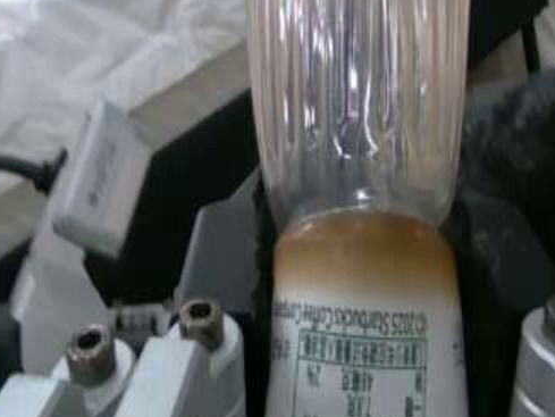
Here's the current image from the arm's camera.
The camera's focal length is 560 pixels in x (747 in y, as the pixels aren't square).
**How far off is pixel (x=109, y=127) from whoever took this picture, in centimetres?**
21 centimetres

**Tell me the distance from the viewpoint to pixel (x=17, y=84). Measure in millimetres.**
650 millimetres

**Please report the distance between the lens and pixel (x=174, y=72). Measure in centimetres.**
71 centimetres

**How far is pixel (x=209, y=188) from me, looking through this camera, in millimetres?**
764 millimetres

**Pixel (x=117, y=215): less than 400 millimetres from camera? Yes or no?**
yes

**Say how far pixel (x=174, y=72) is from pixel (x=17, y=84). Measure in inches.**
7 inches

